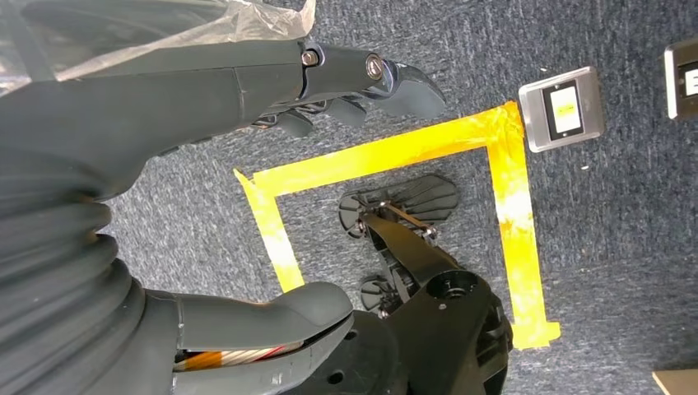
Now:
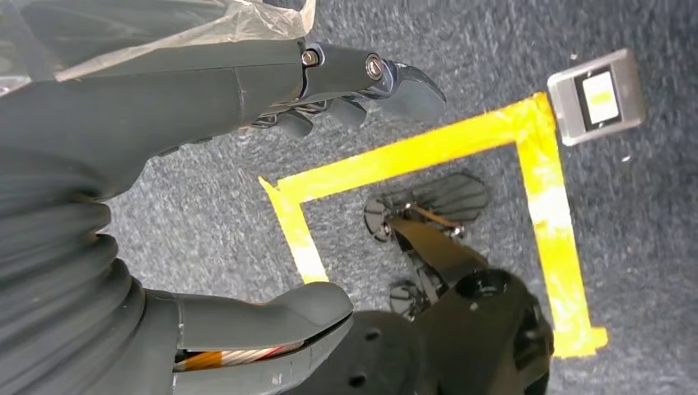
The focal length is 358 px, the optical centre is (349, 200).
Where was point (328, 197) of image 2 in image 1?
[304, 192]
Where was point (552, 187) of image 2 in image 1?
[518, 191]
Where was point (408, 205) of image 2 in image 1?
[383, 203]
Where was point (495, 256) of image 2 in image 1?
[463, 254]
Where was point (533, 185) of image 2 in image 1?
[501, 188]
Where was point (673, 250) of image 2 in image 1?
[621, 252]
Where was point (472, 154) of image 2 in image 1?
[445, 156]
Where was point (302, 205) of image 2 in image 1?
[277, 199]
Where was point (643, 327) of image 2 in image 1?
[591, 322]
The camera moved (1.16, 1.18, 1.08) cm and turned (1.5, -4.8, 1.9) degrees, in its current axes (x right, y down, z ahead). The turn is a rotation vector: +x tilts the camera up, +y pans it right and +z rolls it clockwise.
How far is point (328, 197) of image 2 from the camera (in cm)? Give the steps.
Match in image 1: (304, 192)
Lens distortion: small
Without the rotation = (304, 192) rotated by (-1.5, 4.8, -1.9) degrees = (334, 202)
Disparity in x = 334 - 328 = 6 px, too small to triangulate
Estimated depth ≈ 76.8 cm
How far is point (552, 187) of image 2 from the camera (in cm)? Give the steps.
Match in image 1: (518, 191)
Lens distortion: small
Without the rotation = (518, 191) rotated by (-1.5, 4.8, -1.9) degrees = (556, 194)
Disparity in y = 194 - 187 = 7 px, too small to triangulate
Estimated depth ≈ 63.5 cm
